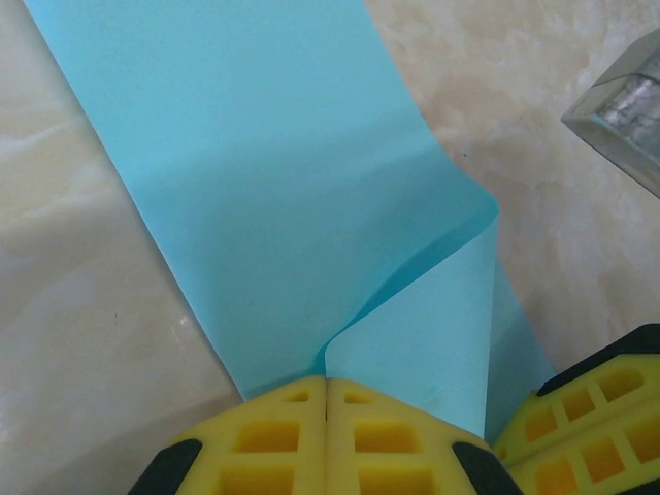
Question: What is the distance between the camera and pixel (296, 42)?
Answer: Roughly 11.8 cm from the viewpoint.

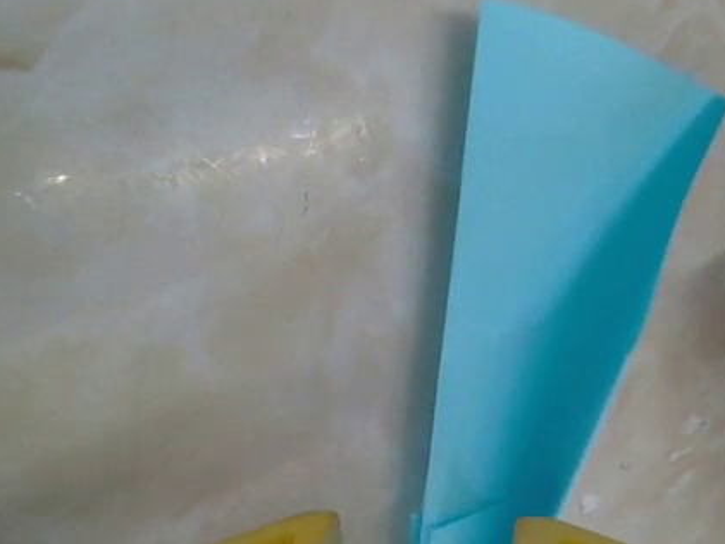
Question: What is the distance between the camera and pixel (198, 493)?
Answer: Roughly 11.5 cm from the viewpoint.

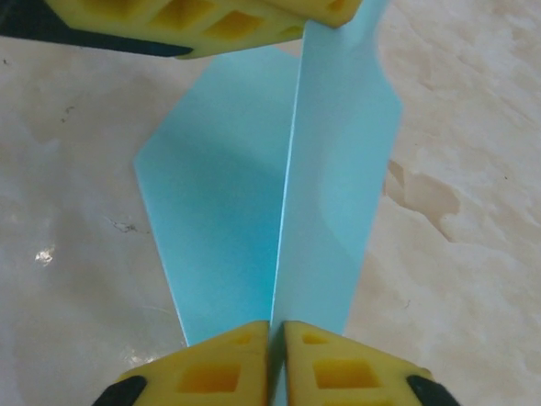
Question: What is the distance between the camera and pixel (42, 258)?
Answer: Roughly 11.8 cm from the viewpoint.

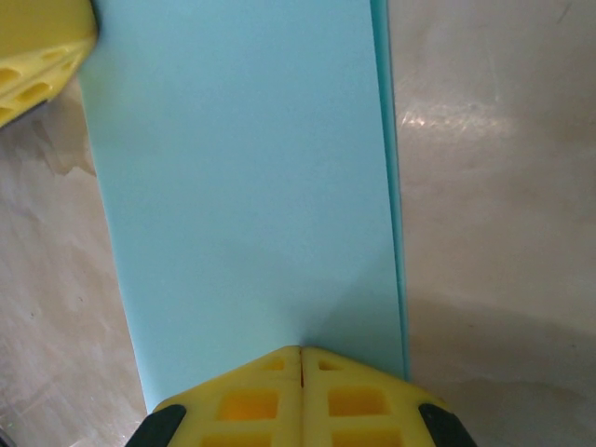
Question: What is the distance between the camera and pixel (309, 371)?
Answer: Roughly 7.7 cm from the viewpoint.

